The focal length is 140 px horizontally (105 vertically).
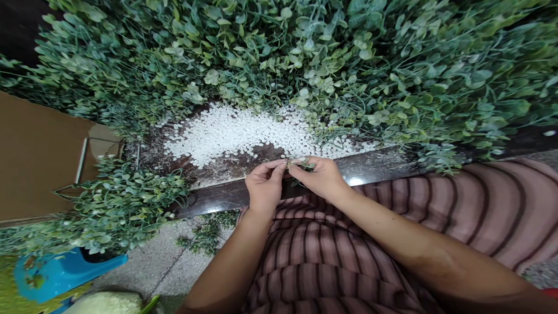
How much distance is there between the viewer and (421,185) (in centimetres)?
22.9

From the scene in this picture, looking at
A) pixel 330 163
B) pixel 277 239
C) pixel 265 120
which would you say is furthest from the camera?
pixel 265 120

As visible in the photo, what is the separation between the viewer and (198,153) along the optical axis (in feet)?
1.07

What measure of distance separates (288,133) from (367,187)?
0.21 m

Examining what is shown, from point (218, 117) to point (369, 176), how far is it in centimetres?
36.2

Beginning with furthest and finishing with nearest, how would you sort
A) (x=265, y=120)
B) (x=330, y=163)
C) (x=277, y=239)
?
(x=265, y=120)
(x=277, y=239)
(x=330, y=163)

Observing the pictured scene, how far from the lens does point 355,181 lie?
0.859 feet

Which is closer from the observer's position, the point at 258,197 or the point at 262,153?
the point at 258,197

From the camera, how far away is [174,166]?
34.2cm

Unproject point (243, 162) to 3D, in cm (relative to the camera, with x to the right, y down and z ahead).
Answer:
(-7.8, 1.6, 31.0)

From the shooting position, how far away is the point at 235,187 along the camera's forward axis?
0.30 m

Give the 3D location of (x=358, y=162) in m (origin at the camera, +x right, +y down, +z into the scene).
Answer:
(0.145, 0.014, 0.266)

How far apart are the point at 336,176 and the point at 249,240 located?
0.17 meters

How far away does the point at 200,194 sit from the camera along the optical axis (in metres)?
0.30

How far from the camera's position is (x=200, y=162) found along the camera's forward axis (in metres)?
0.32

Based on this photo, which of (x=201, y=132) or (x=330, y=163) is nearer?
(x=330, y=163)

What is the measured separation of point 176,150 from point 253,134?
20.5 cm

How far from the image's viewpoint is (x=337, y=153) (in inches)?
10.98

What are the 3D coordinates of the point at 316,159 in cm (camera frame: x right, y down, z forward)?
(5.7, 0.5, 22.0)

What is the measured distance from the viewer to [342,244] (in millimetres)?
214

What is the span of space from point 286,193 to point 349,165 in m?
0.15

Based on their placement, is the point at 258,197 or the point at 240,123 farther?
the point at 240,123

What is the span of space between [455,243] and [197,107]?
555mm
